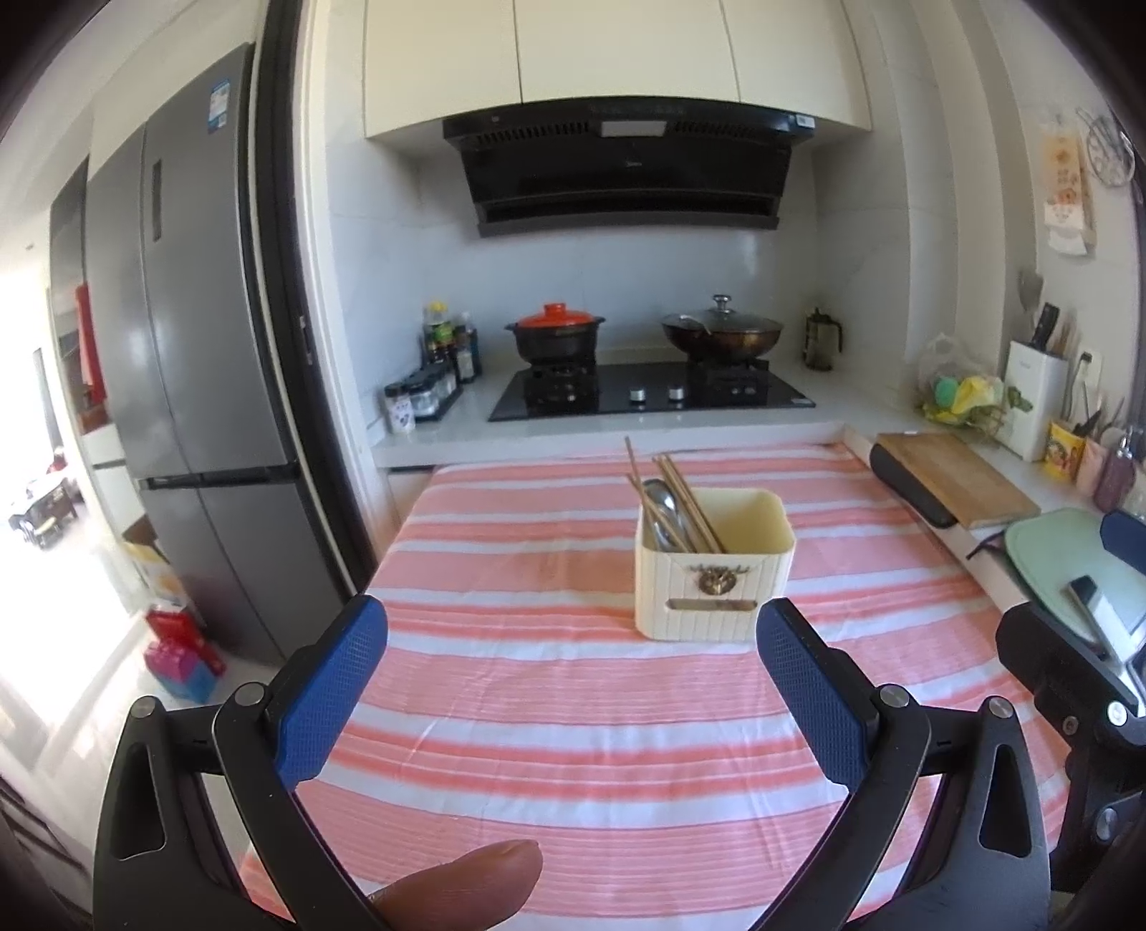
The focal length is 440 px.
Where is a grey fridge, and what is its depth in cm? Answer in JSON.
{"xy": [228, 457], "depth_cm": 85.7}
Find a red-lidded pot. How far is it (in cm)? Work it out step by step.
Location: (559, 334)
Endpoints: (514, 335), (597, 331)
Apparent span = √((597 - 514)² + (335 - 331)²) = 83 px
Real span ≈ 20.1 cm
Depth = focal length × real span / apparent span = 440 × 20.1 / 83 = 106.6 cm
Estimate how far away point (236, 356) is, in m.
0.74
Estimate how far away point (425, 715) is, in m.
0.39
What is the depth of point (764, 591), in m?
0.40
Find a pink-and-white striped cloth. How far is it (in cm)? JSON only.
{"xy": [515, 709], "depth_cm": 39.3}
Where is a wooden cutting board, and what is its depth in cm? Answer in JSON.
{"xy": [940, 454], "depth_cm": 61.5}
